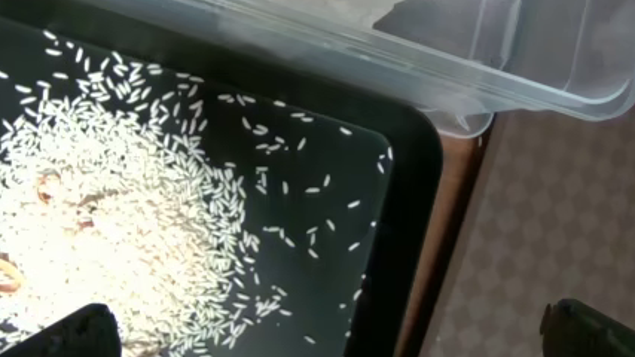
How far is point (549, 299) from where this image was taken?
11.42 inches

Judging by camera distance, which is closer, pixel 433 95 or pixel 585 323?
pixel 585 323

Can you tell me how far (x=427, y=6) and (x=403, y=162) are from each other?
91 millimetres

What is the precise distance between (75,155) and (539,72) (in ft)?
0.76

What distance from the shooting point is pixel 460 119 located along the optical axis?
27.0cm

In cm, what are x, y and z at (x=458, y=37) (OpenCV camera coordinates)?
(8.2, -8.2, 27.5)

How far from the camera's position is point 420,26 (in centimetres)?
27.0

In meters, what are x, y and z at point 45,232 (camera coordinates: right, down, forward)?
(-0.130, 0.026, 0.233)

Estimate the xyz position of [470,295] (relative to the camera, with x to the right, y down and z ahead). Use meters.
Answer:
(0.088, 0.067, 0.279)

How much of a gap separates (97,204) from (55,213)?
0.063 ft

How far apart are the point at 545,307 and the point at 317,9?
8.57 inches

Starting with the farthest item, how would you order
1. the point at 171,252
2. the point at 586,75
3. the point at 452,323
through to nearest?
1. the point at 452,323
2. the point at 171,252
3. the point at 586,75

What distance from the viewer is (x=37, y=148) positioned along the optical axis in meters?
0.23

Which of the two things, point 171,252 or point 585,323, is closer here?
point 585,323

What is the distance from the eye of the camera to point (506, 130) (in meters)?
0.28

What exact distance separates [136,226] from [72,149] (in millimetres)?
48

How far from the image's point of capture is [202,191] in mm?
248

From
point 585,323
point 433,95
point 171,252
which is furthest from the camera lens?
point 171,252

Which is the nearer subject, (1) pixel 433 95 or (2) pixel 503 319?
(1) pixel 433 95

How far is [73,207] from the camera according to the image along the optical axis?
23.6 cm

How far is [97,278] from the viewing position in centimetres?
23.9

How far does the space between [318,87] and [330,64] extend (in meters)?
0.03

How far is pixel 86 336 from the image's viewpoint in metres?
0.09
